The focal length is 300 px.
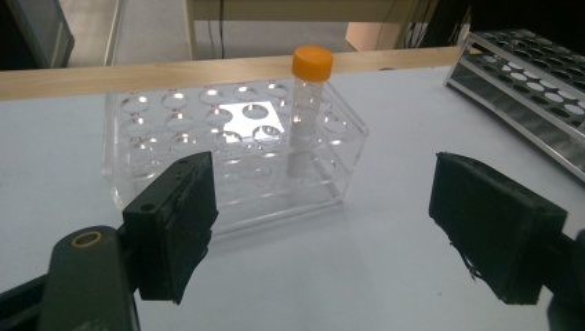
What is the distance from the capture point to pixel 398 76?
417 mm

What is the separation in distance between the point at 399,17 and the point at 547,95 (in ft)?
4.82

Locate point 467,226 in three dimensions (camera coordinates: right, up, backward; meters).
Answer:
(0.049, -0.017, -0.083)

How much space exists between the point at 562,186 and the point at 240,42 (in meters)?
2.02

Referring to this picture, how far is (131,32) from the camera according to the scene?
192.7 centimetres

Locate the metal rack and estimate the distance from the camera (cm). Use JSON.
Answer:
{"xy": [530, 88], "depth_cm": 33.7}

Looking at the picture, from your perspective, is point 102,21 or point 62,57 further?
point 102,21

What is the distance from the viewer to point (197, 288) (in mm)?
183

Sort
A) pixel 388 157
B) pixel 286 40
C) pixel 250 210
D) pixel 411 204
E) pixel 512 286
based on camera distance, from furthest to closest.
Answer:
pixel 286 40 → pixel 388 157 → pixel 411 204 → pixel 250 210 → pixel 512 286

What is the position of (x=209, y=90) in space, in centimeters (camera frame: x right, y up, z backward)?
(-5.8, 5.3, -21.0)

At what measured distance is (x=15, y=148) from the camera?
0.803 feet

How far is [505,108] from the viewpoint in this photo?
349 mm

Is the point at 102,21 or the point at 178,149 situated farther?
the point at 102,21

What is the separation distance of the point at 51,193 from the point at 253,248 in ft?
0.51

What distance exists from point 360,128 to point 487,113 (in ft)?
0.88

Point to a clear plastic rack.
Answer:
(228, 156)

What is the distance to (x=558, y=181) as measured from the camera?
29.7 cm

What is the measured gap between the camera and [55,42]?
1333mm

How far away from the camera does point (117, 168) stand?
152 millimetres
